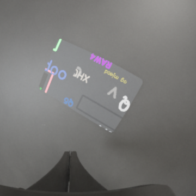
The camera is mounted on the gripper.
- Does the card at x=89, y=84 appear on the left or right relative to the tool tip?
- Right.
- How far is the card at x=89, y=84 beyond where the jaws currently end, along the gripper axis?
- 0.031 m.
